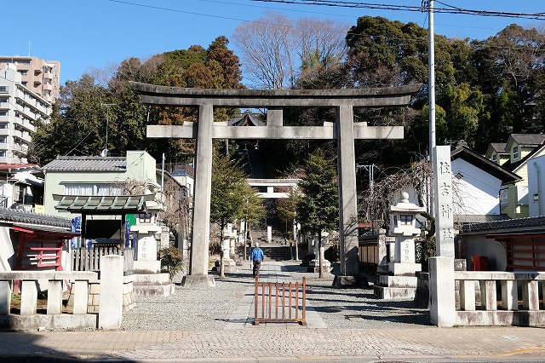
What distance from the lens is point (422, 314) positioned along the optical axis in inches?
560

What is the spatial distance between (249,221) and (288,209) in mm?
7408

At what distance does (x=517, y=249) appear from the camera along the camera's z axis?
20.6 m

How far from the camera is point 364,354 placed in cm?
973

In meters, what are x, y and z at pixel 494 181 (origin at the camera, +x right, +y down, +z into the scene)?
(15.05, -0.03, 38.25)

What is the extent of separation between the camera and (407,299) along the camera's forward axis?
711 inches

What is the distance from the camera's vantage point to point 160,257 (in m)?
22.5

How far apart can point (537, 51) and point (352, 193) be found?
37249 mm

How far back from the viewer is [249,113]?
7300cm

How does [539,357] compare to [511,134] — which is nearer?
[539,357]

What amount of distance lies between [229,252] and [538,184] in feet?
70.5

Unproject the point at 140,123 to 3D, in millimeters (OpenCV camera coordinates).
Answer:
(-11722, -5197, 50219)

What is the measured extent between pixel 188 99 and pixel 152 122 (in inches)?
1168

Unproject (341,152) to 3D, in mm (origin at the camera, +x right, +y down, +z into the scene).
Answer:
(2628, -1126, 21609)

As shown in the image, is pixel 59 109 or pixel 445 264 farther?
pixel 59 109

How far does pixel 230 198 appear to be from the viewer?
31500 mm

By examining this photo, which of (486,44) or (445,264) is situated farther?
(486,44)

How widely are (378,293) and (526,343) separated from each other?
838cm

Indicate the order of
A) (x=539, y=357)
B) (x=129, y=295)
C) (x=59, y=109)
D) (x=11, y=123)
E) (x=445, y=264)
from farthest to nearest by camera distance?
(x=11, y=123), (x=59, y=109), (x=129, y=295), (x=445, y=264), (x=539, y=357)

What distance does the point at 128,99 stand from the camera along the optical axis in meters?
50.5

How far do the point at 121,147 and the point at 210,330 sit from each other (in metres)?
41.1

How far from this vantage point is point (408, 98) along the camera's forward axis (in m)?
21.3

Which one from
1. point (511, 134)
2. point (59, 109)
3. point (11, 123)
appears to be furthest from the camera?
point (11, 123)
